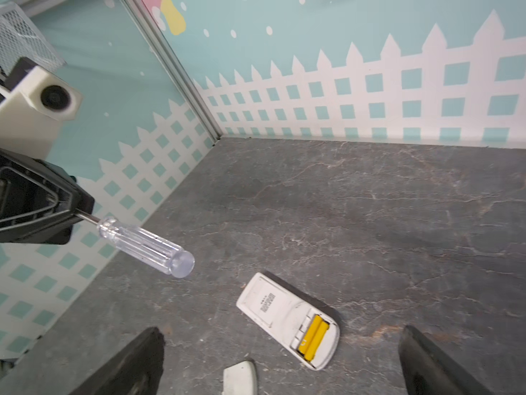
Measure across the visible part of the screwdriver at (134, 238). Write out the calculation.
Physical size: about 1.7 cm
Opposite edges: (127, 253), (140, 228)
Apparent size = sqrt((140 - 127)^2 + (253 - 228)^2) = 28 px
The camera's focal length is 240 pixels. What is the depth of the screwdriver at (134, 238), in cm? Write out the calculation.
Depth = focal length * physical size / apparent size = 240 * 1.7 / 28 = 14.6 cm
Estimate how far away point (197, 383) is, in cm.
31.5
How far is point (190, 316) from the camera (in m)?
0.39
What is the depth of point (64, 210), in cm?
17.5
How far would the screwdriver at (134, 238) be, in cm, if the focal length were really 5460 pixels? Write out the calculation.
Depth = focal length * physical size / apparent size = 5460 * 1.7 / 28 = 331.5 cm
